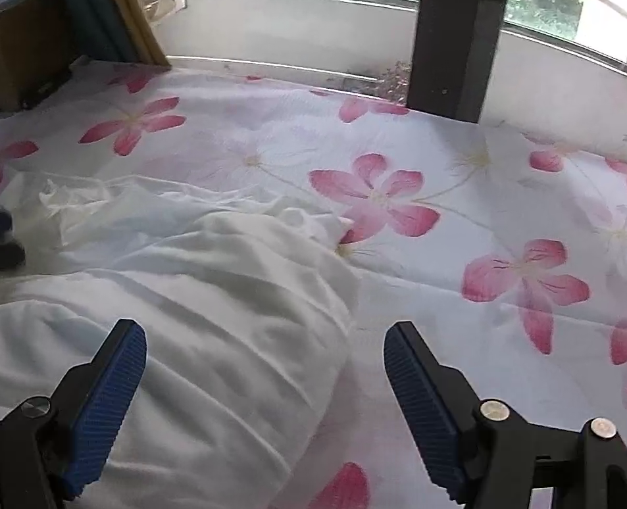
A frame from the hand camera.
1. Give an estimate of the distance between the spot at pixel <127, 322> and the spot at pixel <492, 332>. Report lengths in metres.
0.200 m.
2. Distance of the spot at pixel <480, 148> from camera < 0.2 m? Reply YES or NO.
NO.
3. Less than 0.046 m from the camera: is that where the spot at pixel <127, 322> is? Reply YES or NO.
NO.
